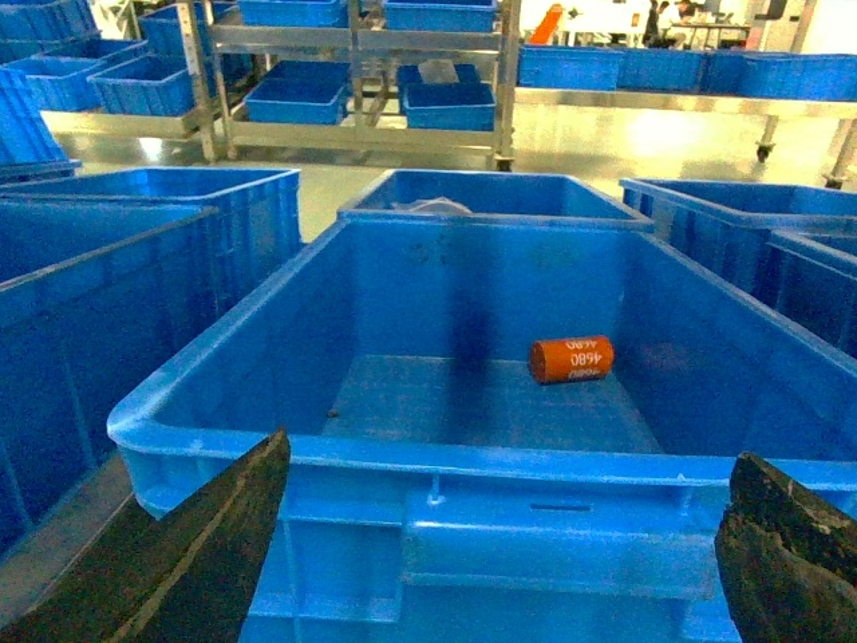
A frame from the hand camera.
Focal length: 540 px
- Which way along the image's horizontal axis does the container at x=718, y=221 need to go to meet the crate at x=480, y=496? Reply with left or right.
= left
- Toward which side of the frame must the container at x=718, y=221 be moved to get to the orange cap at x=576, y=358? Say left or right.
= left
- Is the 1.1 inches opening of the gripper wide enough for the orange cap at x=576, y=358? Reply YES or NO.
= NO
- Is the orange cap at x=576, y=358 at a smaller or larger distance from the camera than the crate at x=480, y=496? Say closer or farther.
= farther
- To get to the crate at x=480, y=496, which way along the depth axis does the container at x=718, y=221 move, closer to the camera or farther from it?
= closer
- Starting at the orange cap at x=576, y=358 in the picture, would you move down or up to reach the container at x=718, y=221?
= up
